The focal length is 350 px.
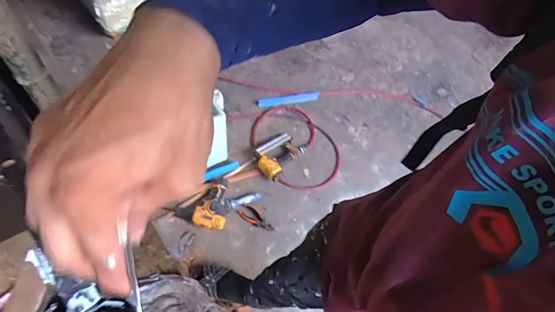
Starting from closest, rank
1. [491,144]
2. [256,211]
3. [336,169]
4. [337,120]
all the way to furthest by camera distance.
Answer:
1. [491,144]
2. [256,211]
3. [336,169]
4. [337,120]

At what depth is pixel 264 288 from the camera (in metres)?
1.01

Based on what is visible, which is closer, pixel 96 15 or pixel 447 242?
pixel 447 242

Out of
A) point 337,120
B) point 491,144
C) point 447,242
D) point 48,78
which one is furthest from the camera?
point 337,120

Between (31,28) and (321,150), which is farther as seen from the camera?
(31,28)

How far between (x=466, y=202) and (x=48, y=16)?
8.387ft

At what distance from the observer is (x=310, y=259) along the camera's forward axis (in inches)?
27.38

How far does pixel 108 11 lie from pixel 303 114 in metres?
1.19

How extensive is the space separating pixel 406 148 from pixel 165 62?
1540 millimetres

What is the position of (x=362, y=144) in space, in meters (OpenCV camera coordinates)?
(0.391, -0.051, 1.595)

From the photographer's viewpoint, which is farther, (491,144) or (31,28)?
(31,28)

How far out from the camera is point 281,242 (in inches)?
51.46

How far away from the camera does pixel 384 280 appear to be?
15.22 inches

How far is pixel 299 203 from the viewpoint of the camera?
140.5cm

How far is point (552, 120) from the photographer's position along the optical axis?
0.656 ft

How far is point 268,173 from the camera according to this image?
4.494 feet

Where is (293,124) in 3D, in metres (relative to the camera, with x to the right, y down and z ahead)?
(0.074, -0.146, 1.613)

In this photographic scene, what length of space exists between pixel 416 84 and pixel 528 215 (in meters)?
1.77

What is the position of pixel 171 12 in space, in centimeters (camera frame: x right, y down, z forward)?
(-5.5, -7.4, 17.9)

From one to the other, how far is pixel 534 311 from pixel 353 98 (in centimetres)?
159.5

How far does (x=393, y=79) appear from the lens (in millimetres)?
1837

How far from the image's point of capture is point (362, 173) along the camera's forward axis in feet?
4.97

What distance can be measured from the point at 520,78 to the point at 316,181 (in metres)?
1.25
